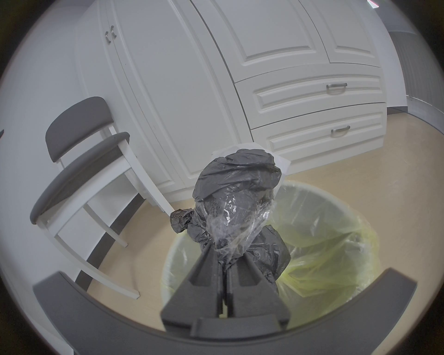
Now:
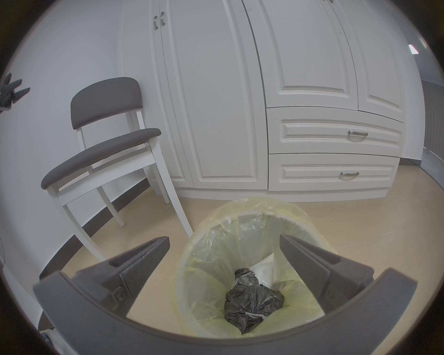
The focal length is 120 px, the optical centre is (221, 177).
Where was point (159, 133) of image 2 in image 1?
[128, 136]
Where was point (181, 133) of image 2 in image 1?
[157, 134]
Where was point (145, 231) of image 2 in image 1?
[148, 245]
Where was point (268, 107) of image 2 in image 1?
[235, 81]
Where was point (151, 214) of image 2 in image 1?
[150, 226]
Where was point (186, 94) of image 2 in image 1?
[151, 94]
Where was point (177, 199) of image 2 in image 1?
[165, 201]
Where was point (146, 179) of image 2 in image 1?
[138, 194]
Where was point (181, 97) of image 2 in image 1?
[147, 99]
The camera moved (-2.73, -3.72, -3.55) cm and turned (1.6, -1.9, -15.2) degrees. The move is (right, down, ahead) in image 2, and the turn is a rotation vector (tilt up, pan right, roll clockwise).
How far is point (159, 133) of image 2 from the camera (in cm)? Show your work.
Same point in image 1: (128, 136)
Lens distortion: too large to triangulate
Depth ≈ 30.1 cm
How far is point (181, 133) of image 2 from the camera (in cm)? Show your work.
Same point in image 1: (157, 134)
Lens distortion: too large to triangulate
Depth ≈ 54.3 cm
